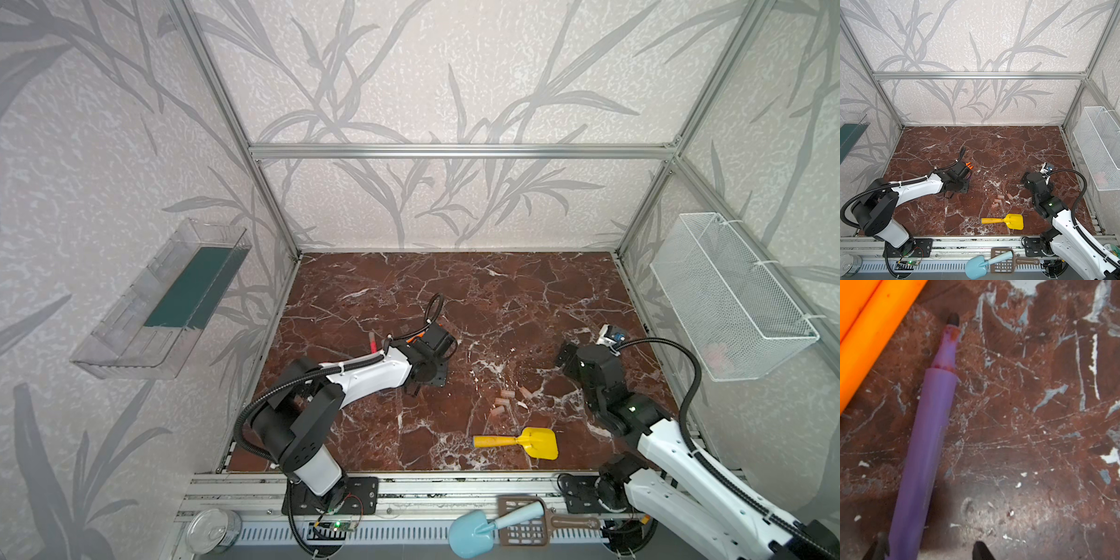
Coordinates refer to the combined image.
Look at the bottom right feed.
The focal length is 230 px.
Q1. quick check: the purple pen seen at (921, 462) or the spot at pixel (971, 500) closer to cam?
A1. purple pen seen at (921, 462)

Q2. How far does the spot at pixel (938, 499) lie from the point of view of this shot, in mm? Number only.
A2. 114

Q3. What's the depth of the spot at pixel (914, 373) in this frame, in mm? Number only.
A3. 108

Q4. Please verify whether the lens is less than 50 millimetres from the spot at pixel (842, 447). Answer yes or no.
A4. No.

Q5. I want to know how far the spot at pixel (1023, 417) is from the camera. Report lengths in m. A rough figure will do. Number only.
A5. 0.13

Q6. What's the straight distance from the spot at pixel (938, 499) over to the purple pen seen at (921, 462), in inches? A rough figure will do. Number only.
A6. 1

